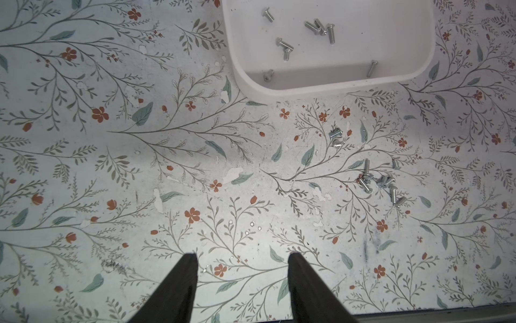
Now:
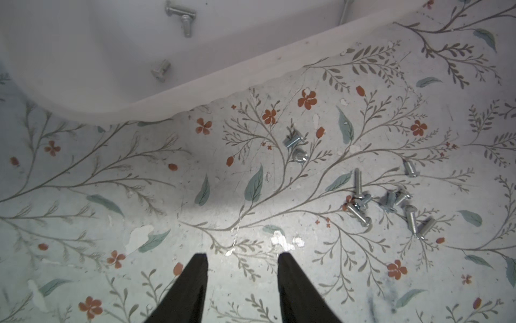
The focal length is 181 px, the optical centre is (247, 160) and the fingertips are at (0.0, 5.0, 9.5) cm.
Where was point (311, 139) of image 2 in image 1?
[344, 135]
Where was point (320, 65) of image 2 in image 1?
[354, 94]
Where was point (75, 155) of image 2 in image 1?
[204, 113]
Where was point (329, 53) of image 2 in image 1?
[361, 89]
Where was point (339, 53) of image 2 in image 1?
[366, 90]
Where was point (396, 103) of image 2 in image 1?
[392, 125]
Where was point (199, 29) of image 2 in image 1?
[292, 58]
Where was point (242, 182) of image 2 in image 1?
[301, 152]
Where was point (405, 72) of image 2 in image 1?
[398, 109]
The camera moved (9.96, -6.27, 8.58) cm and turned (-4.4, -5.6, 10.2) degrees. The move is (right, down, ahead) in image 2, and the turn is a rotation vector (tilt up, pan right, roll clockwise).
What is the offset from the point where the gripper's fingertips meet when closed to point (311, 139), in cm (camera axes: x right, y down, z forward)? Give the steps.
In image 1: (344, 135)
Lens distortion: small
With the camera's turn undone = (344, 135) rotated by (4.4, 5.6, -10.2) degrees = (362, 99)
Shift in x = 362 - 311 = 51 px
Pixels from centre = 362 - 247 = 115 px
Depth = (focal length * move right - pixels from centre * move ahead) / shift = (181 * 9.96 - 115 * 8.58) / 51 = (1802.76 - 986.7) / 51 = 816.06 / 51 = 16.0 cm
Right of the camera ≈ 5.7 cm
Down from the camera ≈ -1.7 cm
Offset = (right, down, depth) - fingertips = (5.7, -1.7, 16.0) - (0.0, 5.0, 9.5) = (5.7, -6.7, 6.5) cm
Between the fingers? no
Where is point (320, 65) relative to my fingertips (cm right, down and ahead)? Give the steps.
In image 1: (354, 94)
Lens distortion: small
With the camera's turn undone = (354, 94) rotated by (4.4, 5.6, -10.2) degrees = (368, 51)
Shift in x = 368 - 320 = 48 px
Pixels from centre = 368 - 247 = 121 px
Depth = (focal length * move right - pixels from centre * move ahead) / shift = (181 * 9.96 - 121 * 8.58) / 48 = (1802.76 - 1038.18) / 48 = 764.58 / 48 = 15.9 cm
Right of the camera ≈ 6.4 cm
Down from the camera ≈ -7.8 cm
Offset = (right, down, depth) - fingertips = (6.4, -7.8, 15.9) - (0.0, 5.0, 9.5) = (6.4, -12.8, 6.4) cm
Between the fingers? no
